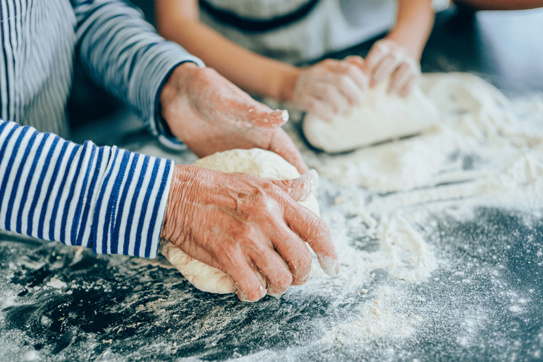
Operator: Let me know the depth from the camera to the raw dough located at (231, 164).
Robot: The camera is 18.7 inches from the raw dough located at (231, 164).
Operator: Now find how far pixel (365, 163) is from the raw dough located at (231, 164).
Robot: Somewhere around 8.6 inches.
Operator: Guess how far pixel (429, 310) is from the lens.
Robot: It's 16.4 inches away.
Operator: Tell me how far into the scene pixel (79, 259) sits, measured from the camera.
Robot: 18.7 inches or so.
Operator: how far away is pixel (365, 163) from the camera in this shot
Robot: 24.2 inches from the camera.
